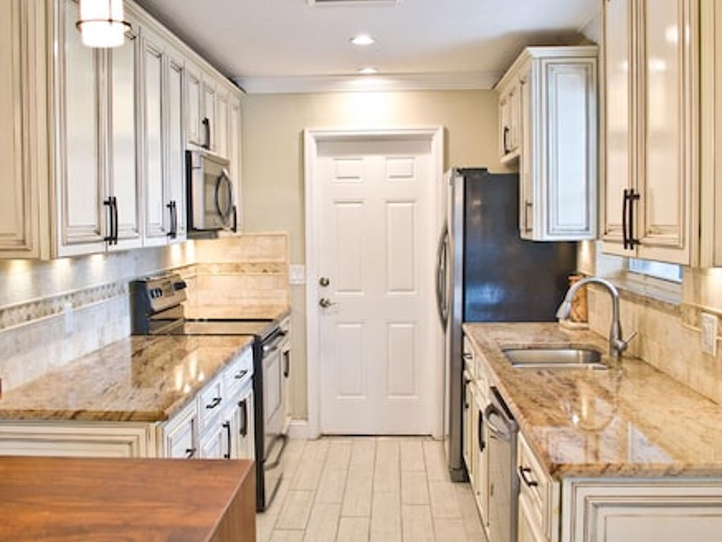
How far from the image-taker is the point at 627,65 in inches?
85.9

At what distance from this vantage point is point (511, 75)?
13.1 ft

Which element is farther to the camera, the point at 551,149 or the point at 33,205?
the point at 551,149

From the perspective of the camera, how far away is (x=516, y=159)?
4194 millimetres

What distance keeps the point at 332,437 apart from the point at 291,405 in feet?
1.27

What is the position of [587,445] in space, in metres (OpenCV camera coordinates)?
(0.60, 0.46, 1.81)

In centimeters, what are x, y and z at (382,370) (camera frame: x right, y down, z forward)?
(16, 74, 498)

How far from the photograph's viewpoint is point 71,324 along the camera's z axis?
2.86 metres

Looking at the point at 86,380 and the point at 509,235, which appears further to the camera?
the point at 509,235

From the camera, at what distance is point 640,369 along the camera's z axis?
9.12ft

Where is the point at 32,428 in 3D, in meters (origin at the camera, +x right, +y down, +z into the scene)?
(-1.07, 0.51, 2.17)

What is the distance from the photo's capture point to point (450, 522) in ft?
11.5

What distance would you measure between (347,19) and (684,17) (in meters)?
1.91

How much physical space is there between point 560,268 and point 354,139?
1.81 metres

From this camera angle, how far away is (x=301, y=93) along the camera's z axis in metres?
4.79

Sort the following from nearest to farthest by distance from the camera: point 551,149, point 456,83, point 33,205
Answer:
point 33,205, point 551,149, point 456,83

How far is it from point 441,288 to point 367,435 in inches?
53.0

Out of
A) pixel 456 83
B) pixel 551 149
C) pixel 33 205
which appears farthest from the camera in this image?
pixel 456 83

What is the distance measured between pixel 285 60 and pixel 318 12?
40.2 inches

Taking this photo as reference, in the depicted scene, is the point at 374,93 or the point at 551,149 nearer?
the point at 551,149

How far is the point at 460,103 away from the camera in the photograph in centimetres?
471

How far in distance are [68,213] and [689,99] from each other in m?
1.92

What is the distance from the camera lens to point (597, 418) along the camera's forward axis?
2.06 metres
